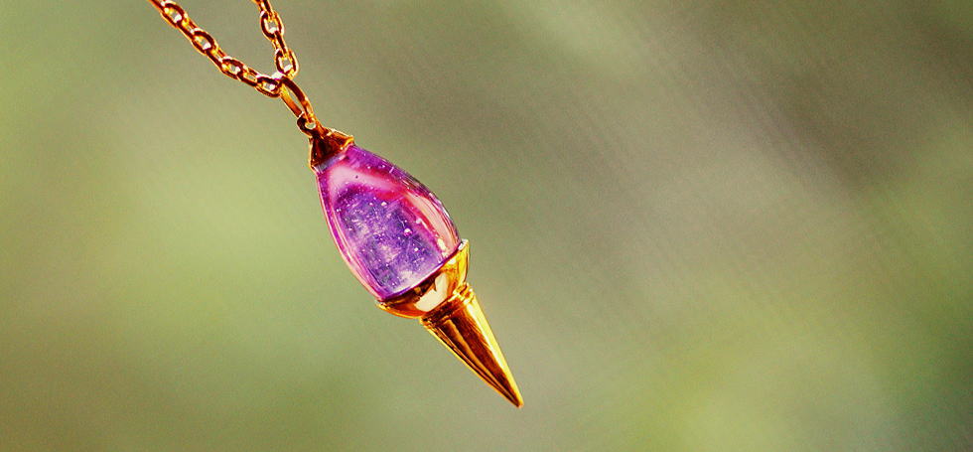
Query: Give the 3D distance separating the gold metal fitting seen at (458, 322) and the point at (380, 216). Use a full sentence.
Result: The distance of the gold metal fitting seen at (458, 322) from the point at (380, 216) is about 0.6 inches.
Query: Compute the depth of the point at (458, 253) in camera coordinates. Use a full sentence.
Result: The camera sees the point at (458, 253) at a depth of 4.5 inches.
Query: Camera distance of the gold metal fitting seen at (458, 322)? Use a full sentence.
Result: The camera sees the gold metal fitting seen at (458, 322) at a depth of 4.7 inches.
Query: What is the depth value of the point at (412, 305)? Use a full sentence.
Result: The z-distance from the camera to the point at (412, 305) is 4.5 inches.
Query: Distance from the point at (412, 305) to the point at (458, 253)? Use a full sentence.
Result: The point at (412, 305) lies at a distance from the point at (458, 253) of about 0.3 inches.
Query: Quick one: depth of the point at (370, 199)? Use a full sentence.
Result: Relative to the camera, the point at (370, 199) sits at a depth of 4.5 inches.
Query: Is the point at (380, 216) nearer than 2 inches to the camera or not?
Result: No
